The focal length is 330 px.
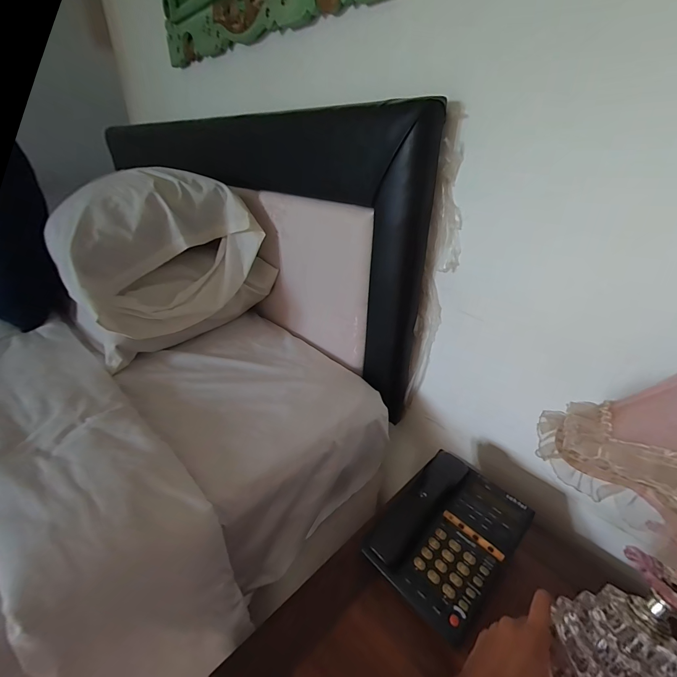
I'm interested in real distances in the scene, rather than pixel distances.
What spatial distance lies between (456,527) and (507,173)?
1.787 feet

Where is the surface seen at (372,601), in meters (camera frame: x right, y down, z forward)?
(0.046, 0.353, 0.447)

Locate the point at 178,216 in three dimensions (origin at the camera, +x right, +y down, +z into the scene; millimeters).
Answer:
(-358, -272, 744)

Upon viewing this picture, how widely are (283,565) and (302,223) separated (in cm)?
70.7

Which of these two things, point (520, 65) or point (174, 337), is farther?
point (174, 337)

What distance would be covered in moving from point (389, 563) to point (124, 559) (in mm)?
335

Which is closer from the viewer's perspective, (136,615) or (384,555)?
(136,615)

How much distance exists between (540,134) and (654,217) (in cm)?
19.5

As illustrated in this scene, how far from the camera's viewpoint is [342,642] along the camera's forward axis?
41.8 centimetres

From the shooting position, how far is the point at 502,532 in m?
0.487

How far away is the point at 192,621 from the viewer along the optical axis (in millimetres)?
414

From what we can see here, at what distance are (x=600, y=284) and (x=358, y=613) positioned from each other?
59.3 centimetres

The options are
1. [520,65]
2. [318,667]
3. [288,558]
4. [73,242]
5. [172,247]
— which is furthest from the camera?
[172,247]

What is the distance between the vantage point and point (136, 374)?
0.628 m

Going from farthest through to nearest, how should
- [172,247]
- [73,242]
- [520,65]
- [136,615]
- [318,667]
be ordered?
[172,247], [73,242], [520,65], [318,667], [136,615]

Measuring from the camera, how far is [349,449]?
60.8 cm

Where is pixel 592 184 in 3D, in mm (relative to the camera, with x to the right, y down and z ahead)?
(372, -225, 488)

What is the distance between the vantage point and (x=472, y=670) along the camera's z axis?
328 mm

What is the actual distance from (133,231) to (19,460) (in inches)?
17.33

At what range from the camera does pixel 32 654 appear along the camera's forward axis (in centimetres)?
31.6

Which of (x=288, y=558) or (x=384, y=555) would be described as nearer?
(x=384, y=555)

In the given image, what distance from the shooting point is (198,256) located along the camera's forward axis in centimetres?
77.7

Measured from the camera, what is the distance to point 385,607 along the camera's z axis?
441 millimetres
